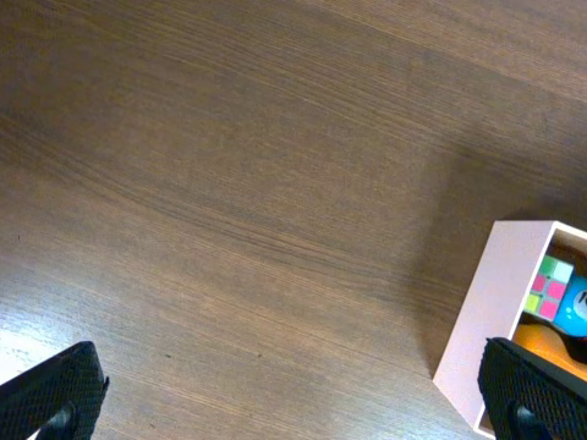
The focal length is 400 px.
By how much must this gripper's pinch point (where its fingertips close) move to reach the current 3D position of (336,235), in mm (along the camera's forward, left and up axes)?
(335, -47, 18)

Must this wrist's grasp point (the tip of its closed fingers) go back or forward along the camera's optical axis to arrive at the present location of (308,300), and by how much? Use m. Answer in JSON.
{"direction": "forward", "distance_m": 0.334}

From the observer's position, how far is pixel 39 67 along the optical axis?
441mm

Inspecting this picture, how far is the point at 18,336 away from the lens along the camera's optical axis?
0.435 m

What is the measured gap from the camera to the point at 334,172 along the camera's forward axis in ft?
1.415

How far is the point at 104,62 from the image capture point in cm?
44.0

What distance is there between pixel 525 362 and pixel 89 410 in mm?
95

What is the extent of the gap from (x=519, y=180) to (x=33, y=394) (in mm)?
466

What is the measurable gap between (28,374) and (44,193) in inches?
16.96

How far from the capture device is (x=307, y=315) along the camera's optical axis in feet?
1.406

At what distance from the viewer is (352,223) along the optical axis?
43.0 cm

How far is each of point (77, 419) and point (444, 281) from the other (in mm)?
401

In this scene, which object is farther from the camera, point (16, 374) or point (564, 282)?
point (16, 374)

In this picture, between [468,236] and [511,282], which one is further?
[468,236]

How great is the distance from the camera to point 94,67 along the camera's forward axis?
44.0 cm

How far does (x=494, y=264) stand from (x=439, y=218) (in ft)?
0.238

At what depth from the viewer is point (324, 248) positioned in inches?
16.92

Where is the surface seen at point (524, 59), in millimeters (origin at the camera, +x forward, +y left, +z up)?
(430, -253, 176)

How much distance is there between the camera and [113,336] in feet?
1.420

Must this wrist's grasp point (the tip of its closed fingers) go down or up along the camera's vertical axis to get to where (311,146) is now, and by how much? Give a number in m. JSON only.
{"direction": "up", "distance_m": 0.114}

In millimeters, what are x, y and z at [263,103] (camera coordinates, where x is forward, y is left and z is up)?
(435, 33, 128)

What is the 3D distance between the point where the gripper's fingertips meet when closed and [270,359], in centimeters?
35.4

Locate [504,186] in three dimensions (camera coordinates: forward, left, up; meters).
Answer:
(0.427, -0.229, 0.037)

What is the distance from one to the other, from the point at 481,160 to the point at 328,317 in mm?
237

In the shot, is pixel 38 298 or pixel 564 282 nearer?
pixel 564 282
